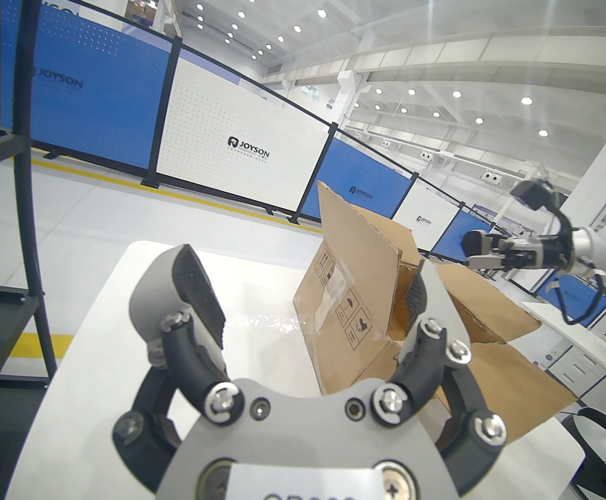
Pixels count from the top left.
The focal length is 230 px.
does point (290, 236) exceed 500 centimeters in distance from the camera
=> No.
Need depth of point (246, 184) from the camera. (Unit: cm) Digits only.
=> 232.0
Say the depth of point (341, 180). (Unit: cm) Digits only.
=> 268.9
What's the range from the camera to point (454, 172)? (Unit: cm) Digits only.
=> 674.5
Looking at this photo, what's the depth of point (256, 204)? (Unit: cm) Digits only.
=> 248.8
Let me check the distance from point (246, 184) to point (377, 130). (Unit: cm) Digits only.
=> 635.1
